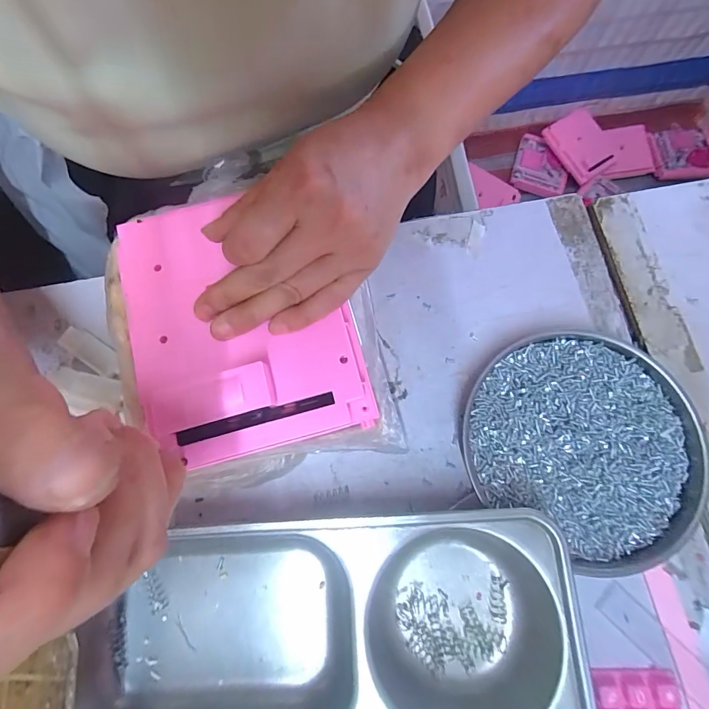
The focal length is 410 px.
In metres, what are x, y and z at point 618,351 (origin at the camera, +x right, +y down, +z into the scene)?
(0.167, -0.003, 0.266)

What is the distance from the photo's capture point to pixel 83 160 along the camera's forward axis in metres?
0.245

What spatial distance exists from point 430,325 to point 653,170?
1.066 metres

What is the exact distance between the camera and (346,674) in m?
0.225

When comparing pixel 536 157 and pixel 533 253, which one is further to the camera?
pixel 536 157

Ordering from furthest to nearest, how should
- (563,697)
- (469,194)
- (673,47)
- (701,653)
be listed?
(673,47) > (469,194) > (701,653) > (563,697)

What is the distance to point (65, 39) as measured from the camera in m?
0.167

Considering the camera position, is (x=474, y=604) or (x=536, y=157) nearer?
(x=474, y=604)

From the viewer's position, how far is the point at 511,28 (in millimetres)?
244

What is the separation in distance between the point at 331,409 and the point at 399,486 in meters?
0.081

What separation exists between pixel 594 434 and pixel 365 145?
0.733ft

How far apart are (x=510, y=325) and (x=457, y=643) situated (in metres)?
0.198

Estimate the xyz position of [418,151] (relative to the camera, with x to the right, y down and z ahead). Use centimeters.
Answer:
(3.7, -11.7, 22.9)

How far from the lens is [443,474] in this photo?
0.896 feet

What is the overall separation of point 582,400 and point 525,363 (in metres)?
0.041

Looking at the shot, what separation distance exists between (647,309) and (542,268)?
0.235ft

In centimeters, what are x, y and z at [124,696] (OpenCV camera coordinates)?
(-13.1, 19.2, 24.4)

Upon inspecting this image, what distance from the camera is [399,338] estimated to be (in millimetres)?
290

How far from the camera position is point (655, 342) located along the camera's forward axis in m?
0.280

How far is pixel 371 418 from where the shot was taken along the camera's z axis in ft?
0.784

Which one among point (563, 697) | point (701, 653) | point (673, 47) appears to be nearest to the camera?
point (563, 697)

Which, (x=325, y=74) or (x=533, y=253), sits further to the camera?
(x=533, y=253)

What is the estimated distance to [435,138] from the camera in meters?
0.234
